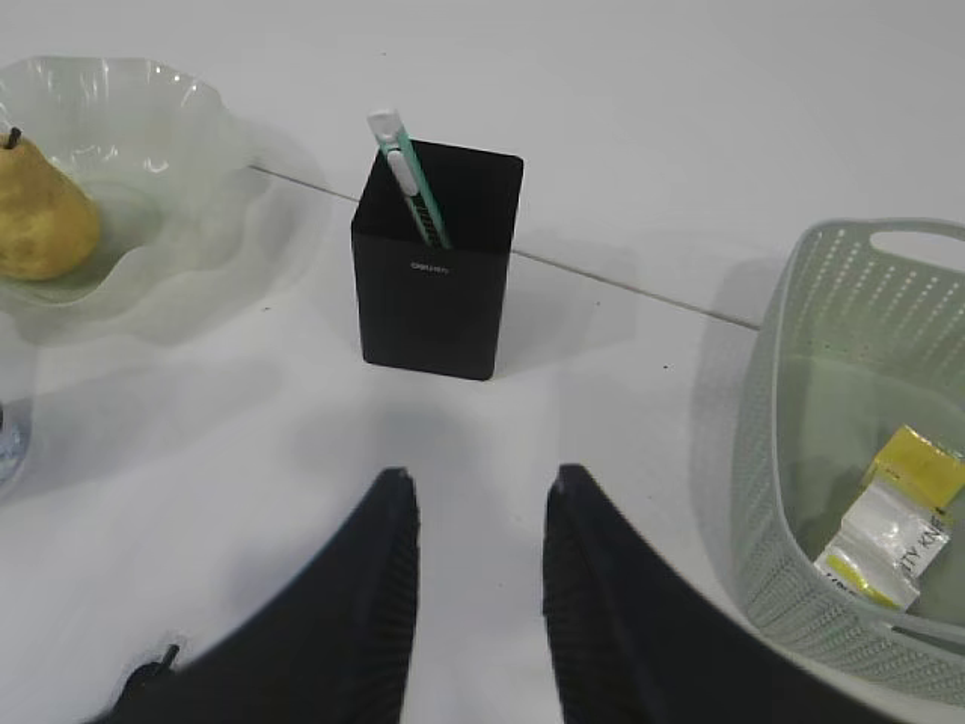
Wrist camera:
Want to know: the pear at <42, 213> or the teal-and-white stick at <410, 189>, nearer the gripper tips? Answer: teal-and-white stick
